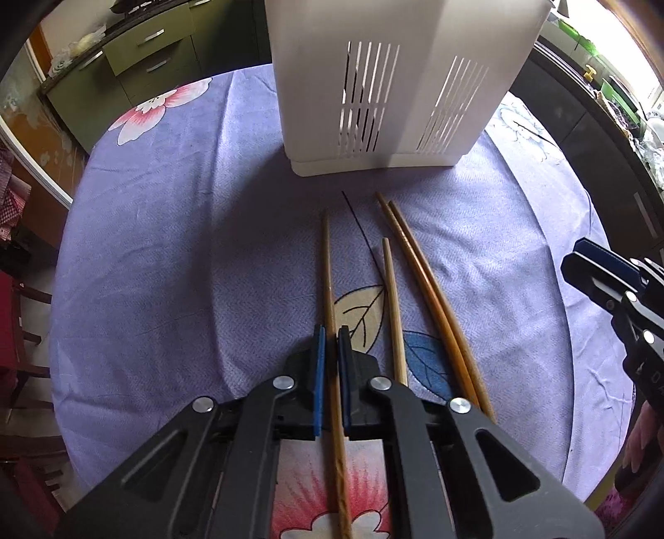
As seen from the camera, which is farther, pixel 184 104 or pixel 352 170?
pixel 184 104

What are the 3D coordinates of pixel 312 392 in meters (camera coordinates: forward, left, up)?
(0.077, 0.006, -0.039)

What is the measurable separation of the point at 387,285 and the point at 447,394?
7.3 cm

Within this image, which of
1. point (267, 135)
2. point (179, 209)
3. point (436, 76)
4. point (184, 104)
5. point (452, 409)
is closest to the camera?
point (452, 409)

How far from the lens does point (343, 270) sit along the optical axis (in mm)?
143

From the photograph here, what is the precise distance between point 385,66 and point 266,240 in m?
0.116

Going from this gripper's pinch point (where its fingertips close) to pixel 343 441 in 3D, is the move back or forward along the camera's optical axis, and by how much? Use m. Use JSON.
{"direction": "back", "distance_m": 0.020}

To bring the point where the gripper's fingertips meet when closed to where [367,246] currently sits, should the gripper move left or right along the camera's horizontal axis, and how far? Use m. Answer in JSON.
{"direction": "right", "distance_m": 0.022}

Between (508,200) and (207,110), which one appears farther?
(207,110)

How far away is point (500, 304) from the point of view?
0.140 meters

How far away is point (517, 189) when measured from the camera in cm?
17.5

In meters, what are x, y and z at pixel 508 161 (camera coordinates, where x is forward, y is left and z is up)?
(0.187, -0.173, 0.107)

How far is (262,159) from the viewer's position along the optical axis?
16.9 cm

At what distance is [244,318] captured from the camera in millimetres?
132

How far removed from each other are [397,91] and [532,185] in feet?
0.591

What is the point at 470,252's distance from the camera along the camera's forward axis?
15.2 cm

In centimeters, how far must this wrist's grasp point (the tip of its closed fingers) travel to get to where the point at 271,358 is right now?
3.2

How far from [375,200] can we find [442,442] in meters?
0.140

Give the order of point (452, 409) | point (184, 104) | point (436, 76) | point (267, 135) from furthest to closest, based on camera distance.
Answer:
point (184, 104) → point (267, 135) → point (436, 76) → point (452, 409)

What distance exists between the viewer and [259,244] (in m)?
0.146

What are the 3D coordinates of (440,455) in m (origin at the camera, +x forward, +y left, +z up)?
(0.058, -0.034, -0.057)

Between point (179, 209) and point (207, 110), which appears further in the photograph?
point (207, 110)

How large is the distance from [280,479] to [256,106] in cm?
28.2

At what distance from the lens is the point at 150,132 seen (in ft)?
0.609

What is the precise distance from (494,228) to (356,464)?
0.182 metres

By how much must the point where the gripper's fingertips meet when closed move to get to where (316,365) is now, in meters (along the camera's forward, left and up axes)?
(-0.040, 0.005, 0.000)

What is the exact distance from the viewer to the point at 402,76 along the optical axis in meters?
0.093
